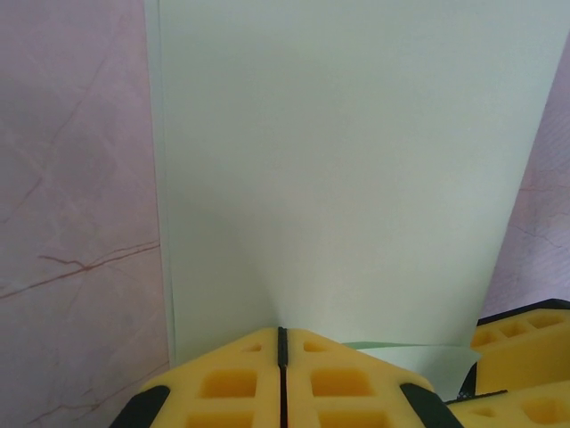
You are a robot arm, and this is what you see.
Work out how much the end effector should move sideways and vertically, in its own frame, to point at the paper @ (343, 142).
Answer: right by 0.016 meters; up by 0.049 meters
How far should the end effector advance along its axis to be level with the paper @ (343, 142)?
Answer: 0.023 meters
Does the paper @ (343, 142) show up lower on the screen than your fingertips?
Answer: no
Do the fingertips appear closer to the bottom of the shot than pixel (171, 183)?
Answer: yes
